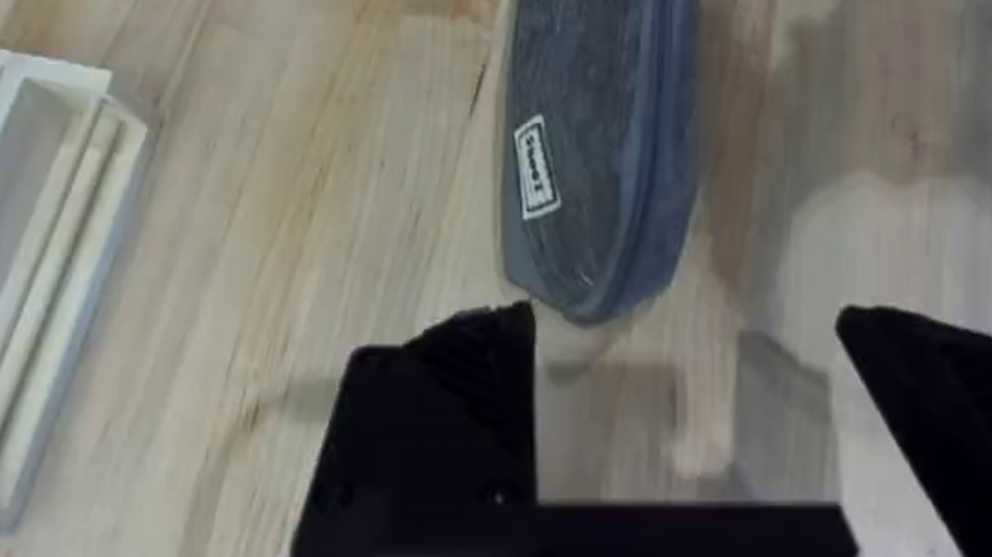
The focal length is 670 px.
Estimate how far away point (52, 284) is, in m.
0.28
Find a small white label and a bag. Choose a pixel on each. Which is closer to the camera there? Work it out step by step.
Small white label: pixel (537, 170), depth ≈ 25.7 cm
Bag: pixel (601, 107), depth ≈ 22.6 cm
Depths: 22.6 < 25.7
Closer: bag
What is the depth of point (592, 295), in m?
0.25
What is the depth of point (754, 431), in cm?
28.3
